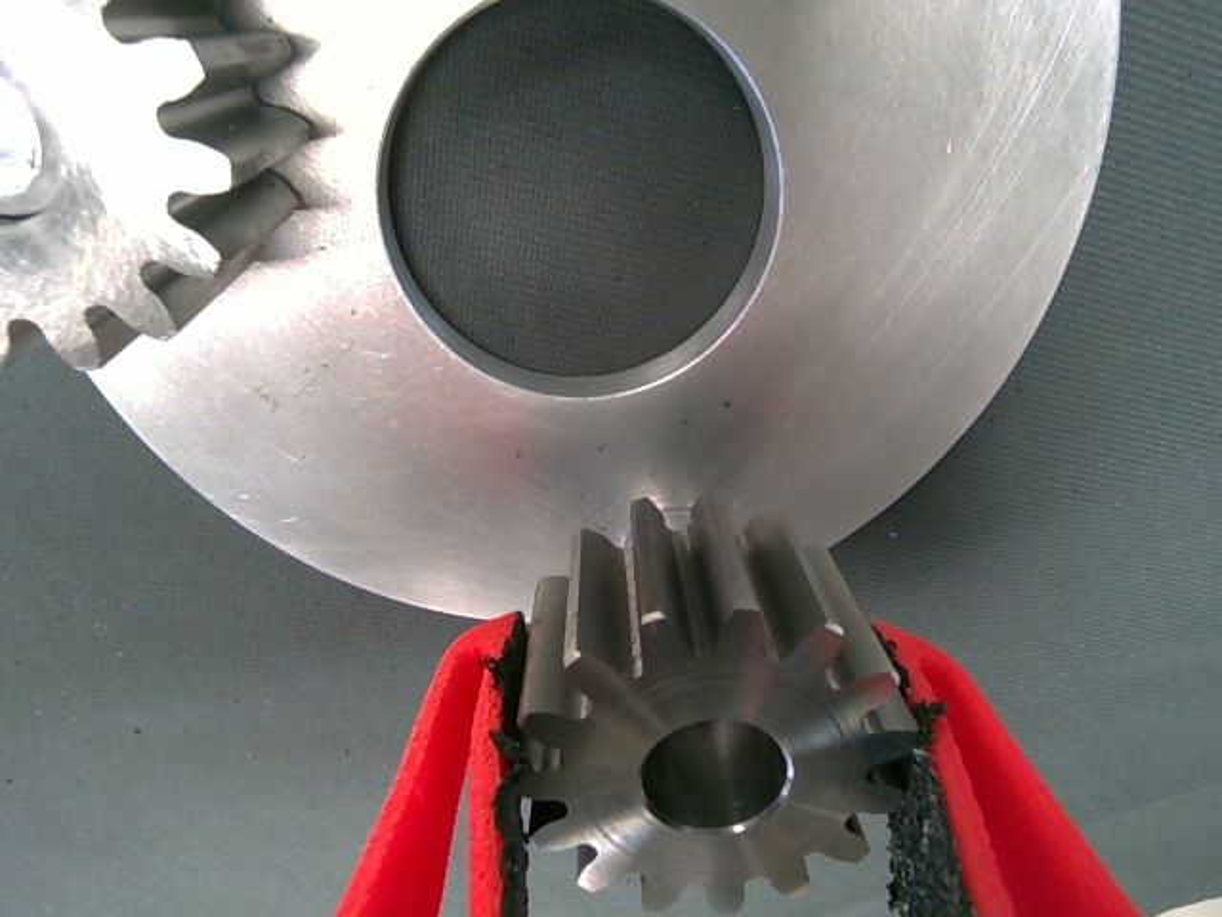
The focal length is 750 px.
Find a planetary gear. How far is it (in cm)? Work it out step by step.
Location: (715, 717)
Endpoints: (522, 703), (904, 703)
Apparent size = 904 - 522 = 382 px
Real size ≈ 3.9 cm
Distance = focal length * real size / apparent size = 750 * 3.9 / 382 = 7.7 cm
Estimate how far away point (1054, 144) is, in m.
0.10
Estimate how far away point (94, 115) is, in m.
0.06
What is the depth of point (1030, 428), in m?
0.12
